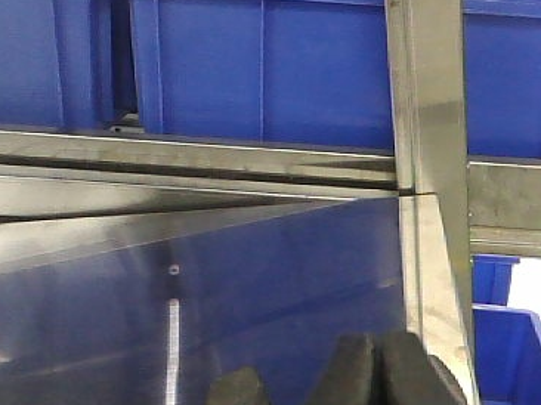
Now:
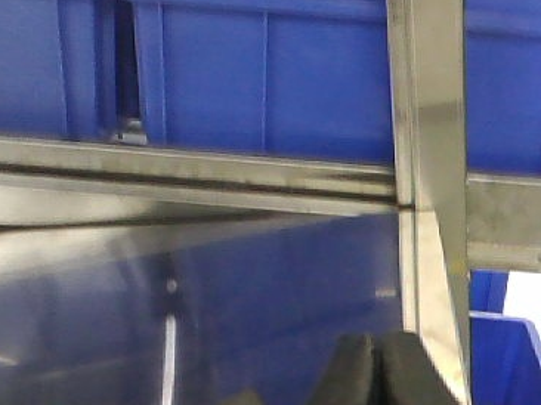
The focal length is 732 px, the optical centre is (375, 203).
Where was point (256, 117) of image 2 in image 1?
[254, 106]
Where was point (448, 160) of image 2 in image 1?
[449, 146]
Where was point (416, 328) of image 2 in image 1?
[418, 311]
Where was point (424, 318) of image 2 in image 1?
[427, 297]
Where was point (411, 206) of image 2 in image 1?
[412, 190]
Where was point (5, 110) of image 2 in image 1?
[2, 102]
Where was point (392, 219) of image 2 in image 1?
[392, 204]
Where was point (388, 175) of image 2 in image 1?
[387, 161]
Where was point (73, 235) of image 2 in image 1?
[71, 225]
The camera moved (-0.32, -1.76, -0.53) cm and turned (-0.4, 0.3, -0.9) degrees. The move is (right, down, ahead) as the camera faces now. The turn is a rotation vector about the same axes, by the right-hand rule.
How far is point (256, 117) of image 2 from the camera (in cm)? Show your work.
In image 1: (254, 106)
Lens distortion: small
With the camera's turn undone = (254, 106) rotated by (0.4, -0.3, 0.9) degrees = (252, 99)
Parallax in y = 99 - 117 = -18 px
Pixels from centre = 99 - 203 = -104 px
Depth = (focal length × move down - pixels from centre × move ahead) / parallax = (732 × (-1.76) - (-104) × (-0.53)) / (-18) = (-1288.32 - 55.12) / (-18) = -1343.44 / (-18) = 74.6 cm
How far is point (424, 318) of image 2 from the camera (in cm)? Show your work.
In image 1: (427, 297)
Lens distortion: small
With the camera's turn undone = (427, 297) rotated by (0.4, -0.3, 0.9) degrees = (422, 293)
Parallax in y = 293 - 318 = -25 px
Pixels from centre = 293 - 203 = 90 px
Depth = (focal length × move down - pixels from centre × move ahead) / parallax = (732 × (-1.76) - 90 × (-0.53)) / (-25) = (-1288.32 - (-47.7)) / (-25) = -1240.62 / (-25) = 49.6 cm
